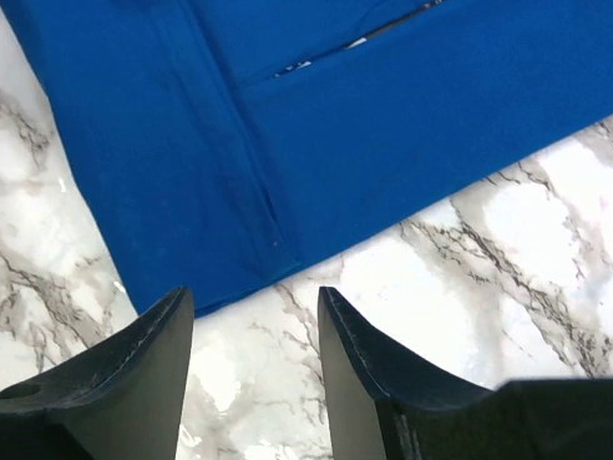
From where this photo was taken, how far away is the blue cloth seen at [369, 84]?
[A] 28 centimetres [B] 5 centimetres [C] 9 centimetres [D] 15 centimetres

[A] 28 centimetres

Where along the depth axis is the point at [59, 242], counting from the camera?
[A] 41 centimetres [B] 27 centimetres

[B] 27 centimetres

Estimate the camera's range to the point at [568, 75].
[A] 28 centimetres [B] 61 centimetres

[A] 28 centimetres

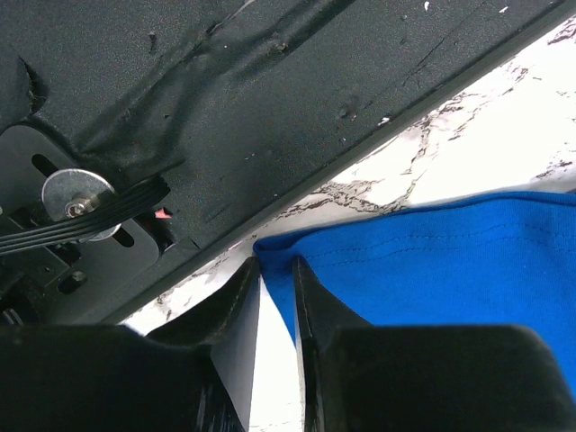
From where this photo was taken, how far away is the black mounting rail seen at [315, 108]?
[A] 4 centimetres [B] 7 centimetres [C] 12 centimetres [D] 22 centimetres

[C] 12 centimetres

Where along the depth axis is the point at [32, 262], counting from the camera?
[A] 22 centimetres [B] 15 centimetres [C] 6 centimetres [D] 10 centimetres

[B] 15 centimetres

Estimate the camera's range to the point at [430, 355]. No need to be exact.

3 centimetres

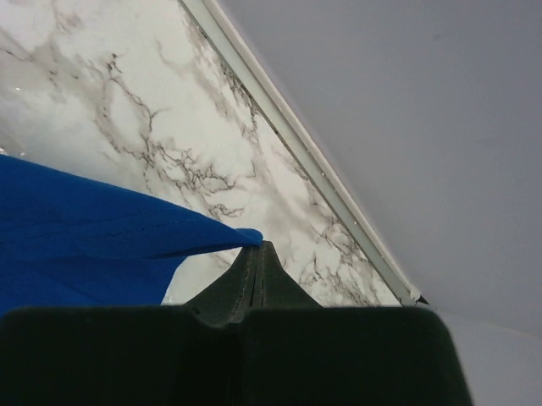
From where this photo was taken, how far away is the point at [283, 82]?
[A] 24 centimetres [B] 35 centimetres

[B] 35 centimetres

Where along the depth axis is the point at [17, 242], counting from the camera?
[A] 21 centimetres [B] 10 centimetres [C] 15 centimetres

[A] 21 centimetres

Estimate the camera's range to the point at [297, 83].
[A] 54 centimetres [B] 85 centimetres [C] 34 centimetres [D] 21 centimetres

[C] 34 centimetres

